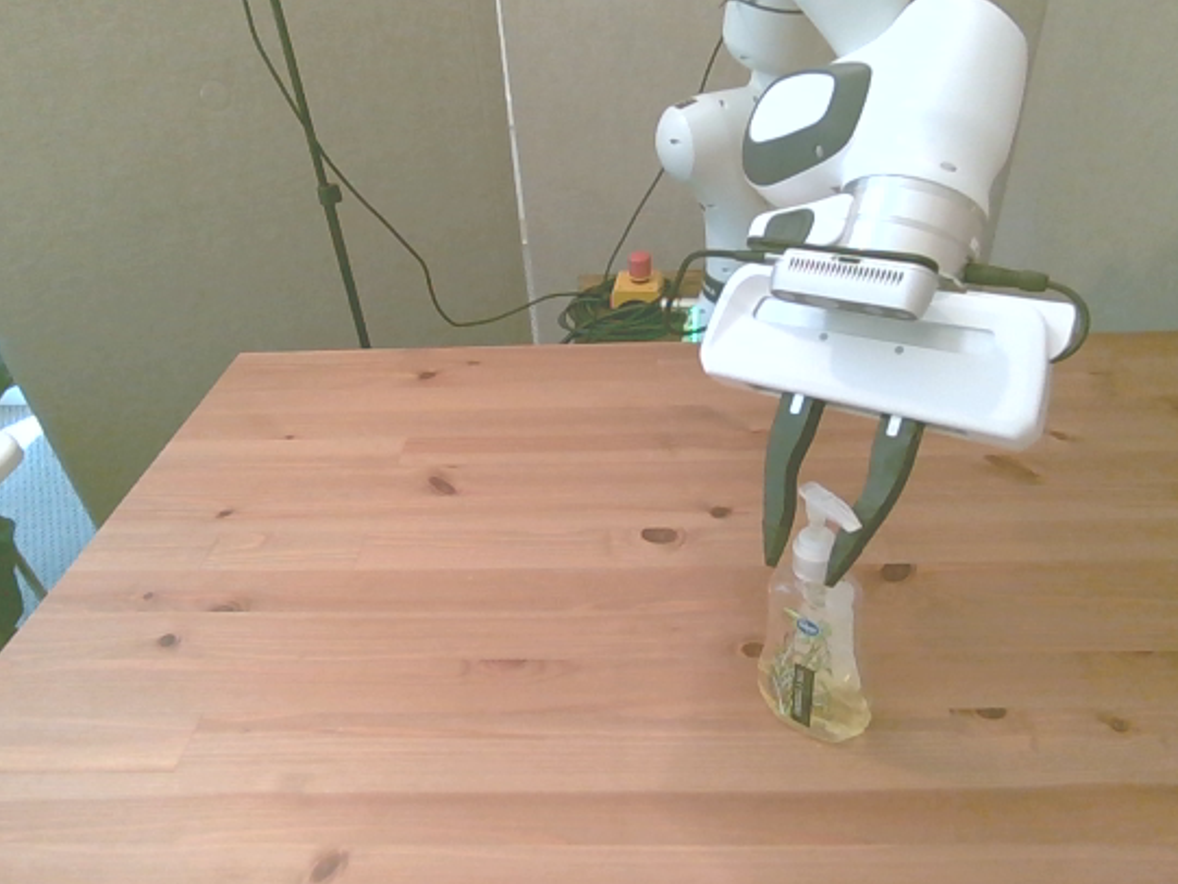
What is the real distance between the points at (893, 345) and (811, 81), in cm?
17.4
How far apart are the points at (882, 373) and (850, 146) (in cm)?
14.0
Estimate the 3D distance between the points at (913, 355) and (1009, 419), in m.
0.061
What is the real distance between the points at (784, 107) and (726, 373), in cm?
16.9
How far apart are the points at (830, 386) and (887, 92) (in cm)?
17.3
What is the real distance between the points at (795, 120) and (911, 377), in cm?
17.5
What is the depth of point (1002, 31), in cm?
48.1
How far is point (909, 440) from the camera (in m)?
0.473
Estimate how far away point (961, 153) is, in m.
0.474
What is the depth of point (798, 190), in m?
0.551
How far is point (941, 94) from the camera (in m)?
0.474
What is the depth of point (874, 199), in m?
0.477
